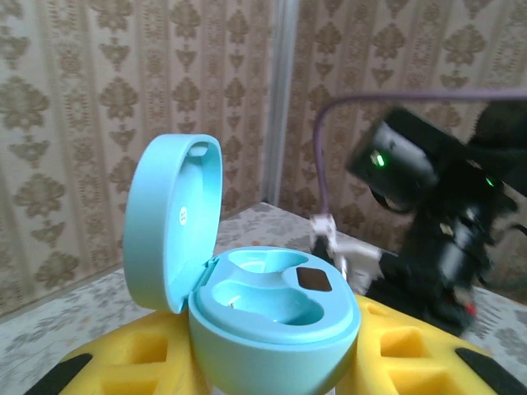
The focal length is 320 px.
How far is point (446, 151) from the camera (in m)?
0.243
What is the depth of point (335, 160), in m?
0.813
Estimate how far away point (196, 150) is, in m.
0.083
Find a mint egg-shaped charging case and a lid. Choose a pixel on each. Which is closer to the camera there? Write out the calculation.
Mint egg-shaped charging case: pixel (244, 333), depth: about 5.9 cm
Lid: pixel (184, 234), depth: about 9.1 cm
Compare the depths: 5.9 < 9.1
Closer to the camera: mint egg-shaped charging case
